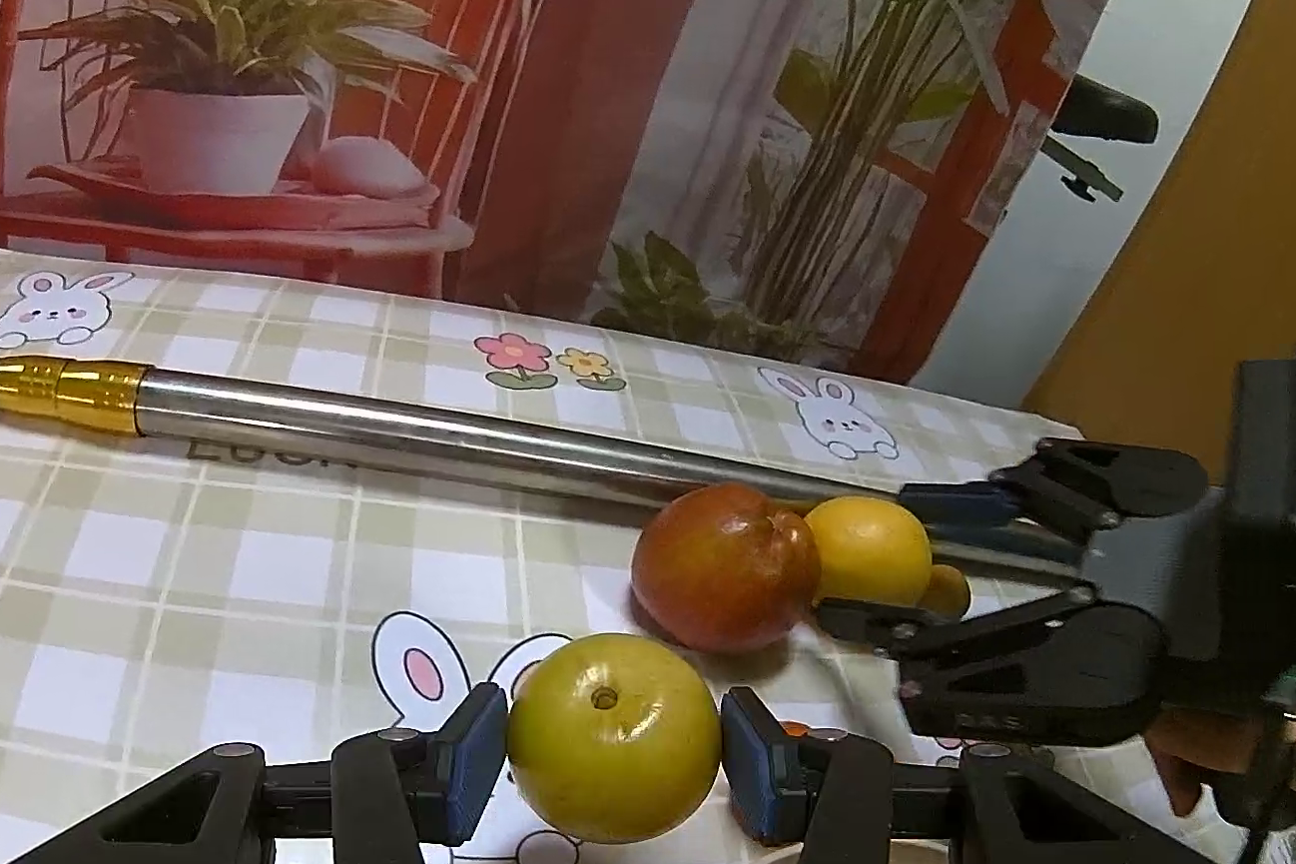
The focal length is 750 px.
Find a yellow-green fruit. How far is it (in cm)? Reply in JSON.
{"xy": [615, 743], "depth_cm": 13.5}
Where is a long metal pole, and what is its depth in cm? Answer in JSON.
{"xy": [127, 400], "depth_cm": 24.7}
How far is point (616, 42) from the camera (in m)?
0.46
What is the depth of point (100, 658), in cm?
19.7
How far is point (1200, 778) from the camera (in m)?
0.21
